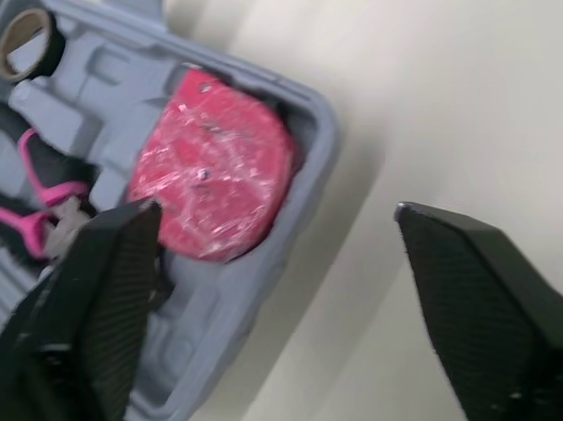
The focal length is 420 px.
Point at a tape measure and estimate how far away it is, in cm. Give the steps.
Pixel: (213, 174)
Opposite edges: (171, 251), (255, 99)
Size in the image = sqrt((255 - 171)**2 + (251 - 99)**2) = 174 px
Physical size ~ 5.6 cm
Distance = focal length * physical size / size in the image = 420 * 5.6 / 174 = 13.5 cm
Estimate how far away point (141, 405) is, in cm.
13.4
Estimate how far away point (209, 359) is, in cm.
12.4
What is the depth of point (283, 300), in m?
0.132
